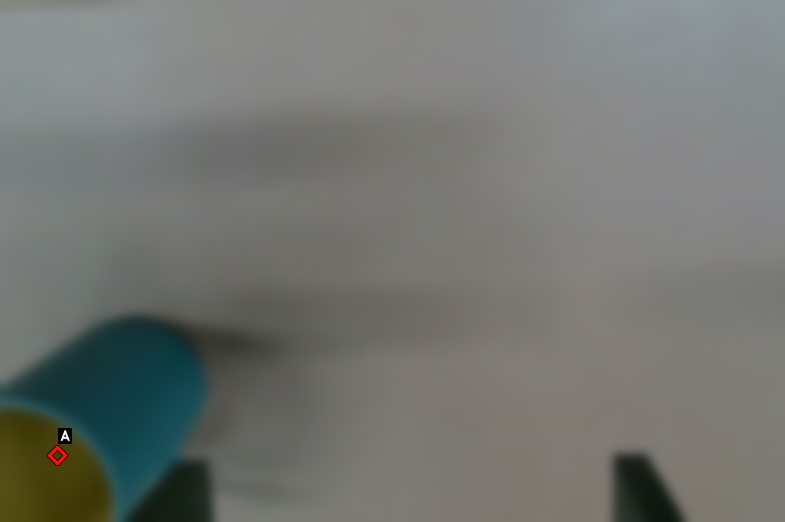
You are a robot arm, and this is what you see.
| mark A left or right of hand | left |
